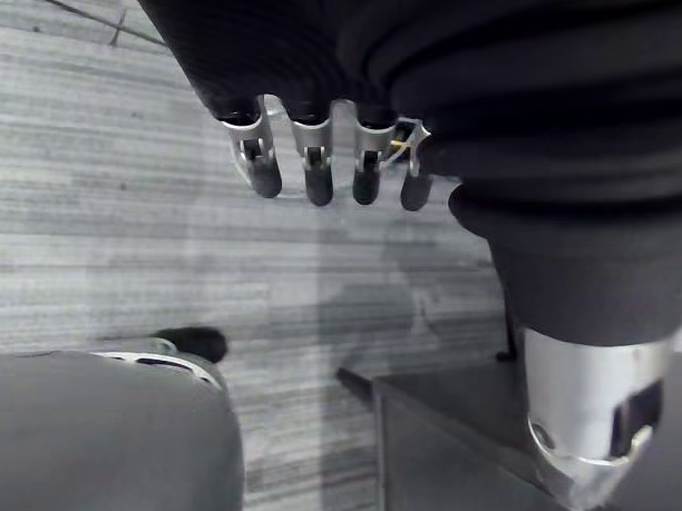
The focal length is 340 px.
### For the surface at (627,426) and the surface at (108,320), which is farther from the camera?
the surface at (108,320)

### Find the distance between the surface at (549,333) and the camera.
8.4 cm

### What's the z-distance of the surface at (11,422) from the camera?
12.1 cm

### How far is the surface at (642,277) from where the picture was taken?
6.7 cm

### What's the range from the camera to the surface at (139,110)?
57.7 cm

